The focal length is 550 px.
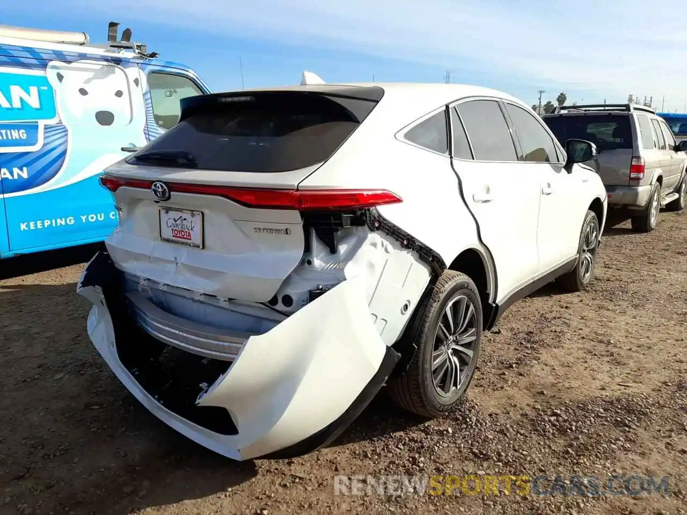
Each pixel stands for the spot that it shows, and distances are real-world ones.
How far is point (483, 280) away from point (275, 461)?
5.24 feet

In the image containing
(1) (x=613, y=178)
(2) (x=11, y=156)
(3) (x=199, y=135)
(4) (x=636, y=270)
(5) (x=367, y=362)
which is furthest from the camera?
(1) (x=613, y=178)

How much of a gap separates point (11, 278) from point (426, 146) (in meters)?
4.99

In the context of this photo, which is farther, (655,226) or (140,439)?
(655,226)

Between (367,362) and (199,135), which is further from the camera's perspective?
(199,135)

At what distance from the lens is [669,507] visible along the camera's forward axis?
2.39 m

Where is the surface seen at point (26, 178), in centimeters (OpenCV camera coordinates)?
(-305, -76, 532)

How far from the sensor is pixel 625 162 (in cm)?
784

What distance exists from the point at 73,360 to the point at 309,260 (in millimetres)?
2493

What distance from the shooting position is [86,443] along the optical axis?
9.55ft

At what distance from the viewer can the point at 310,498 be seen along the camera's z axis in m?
2.50

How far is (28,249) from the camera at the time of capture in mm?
5434

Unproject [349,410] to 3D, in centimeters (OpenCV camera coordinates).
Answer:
(2, 65, 236)

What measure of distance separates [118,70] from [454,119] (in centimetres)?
447

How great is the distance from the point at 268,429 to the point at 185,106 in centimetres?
185

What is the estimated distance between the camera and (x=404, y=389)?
279 centimetres

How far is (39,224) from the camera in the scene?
18.0ft

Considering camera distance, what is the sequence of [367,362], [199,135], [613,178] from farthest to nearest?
[613,178], [199,135], [367,362]

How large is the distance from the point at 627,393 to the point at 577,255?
1.83 m

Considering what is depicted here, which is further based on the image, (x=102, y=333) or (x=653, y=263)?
(x=653, y=263)

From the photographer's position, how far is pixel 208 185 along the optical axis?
2.36 metres

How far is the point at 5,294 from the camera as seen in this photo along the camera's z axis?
17.3 feet

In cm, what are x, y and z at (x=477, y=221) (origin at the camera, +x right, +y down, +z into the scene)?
(74, -20, 306)
